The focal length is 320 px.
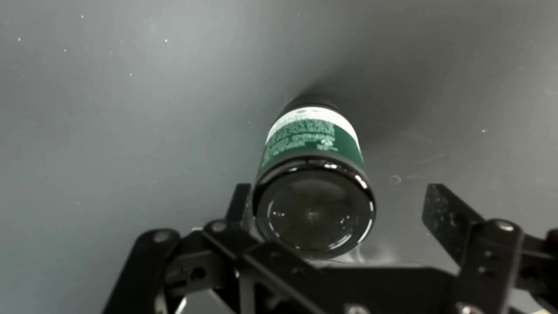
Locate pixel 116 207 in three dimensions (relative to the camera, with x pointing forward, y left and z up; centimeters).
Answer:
(32.5, 16.7, -5.0)

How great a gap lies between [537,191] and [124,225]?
39.6 cm

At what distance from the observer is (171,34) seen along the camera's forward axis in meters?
0.24

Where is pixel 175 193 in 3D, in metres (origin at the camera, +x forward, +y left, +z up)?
(0.311, 0.102, -0.034)

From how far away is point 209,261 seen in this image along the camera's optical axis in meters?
0.11

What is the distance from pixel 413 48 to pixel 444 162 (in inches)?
4.09

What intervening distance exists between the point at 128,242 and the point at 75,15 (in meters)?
0.23

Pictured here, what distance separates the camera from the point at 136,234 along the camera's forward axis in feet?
1.11

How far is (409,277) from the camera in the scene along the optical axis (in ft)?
0.30

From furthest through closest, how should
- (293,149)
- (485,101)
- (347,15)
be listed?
(485,101), (347,15), (293,149)

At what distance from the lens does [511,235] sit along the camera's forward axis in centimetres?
11.0

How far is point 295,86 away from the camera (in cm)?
25.2

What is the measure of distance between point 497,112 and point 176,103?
25.8 cm

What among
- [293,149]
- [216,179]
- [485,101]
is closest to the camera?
[293,149]

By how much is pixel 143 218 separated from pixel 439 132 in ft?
0.95

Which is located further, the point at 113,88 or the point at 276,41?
the point at 113,88

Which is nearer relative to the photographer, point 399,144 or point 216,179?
point 399,144

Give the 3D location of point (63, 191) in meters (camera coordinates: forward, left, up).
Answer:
(0.319, 0.216, -0.033)

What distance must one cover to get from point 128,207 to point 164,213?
3.7 cm

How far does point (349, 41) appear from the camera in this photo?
234 millimetres

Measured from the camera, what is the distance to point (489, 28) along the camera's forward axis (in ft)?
0.74

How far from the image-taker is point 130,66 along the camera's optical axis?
254 mm

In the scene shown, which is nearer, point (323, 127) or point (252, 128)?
point (323, 127)
